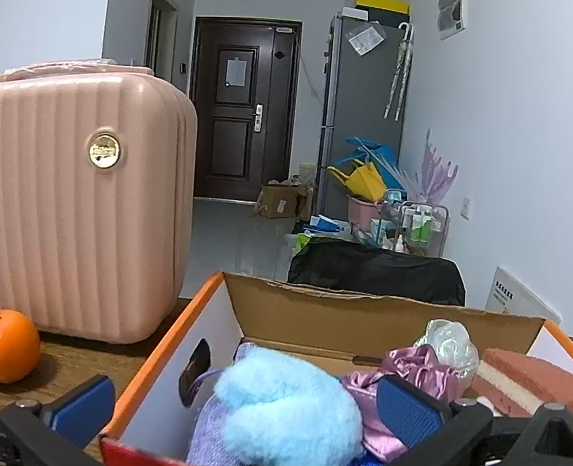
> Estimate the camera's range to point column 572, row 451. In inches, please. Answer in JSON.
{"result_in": 2.7}
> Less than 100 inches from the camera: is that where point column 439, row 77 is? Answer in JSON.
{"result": true}
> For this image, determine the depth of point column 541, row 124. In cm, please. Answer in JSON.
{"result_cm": 111.8}
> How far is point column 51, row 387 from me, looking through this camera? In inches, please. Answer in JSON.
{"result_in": 10.4}
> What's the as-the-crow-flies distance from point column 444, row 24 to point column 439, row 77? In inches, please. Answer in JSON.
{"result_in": 12.2}
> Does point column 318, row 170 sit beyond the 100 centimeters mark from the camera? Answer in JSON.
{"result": true}
